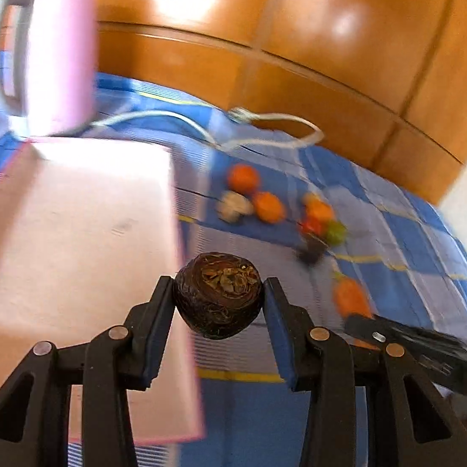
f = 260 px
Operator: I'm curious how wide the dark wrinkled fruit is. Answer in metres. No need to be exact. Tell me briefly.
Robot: Looks like 0.04 m.
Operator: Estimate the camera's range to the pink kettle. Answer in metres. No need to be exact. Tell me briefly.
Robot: 0.23 m.
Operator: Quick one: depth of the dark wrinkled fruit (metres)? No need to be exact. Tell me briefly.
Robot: The camera is 0.11 m from the dark wrinkled fruit.
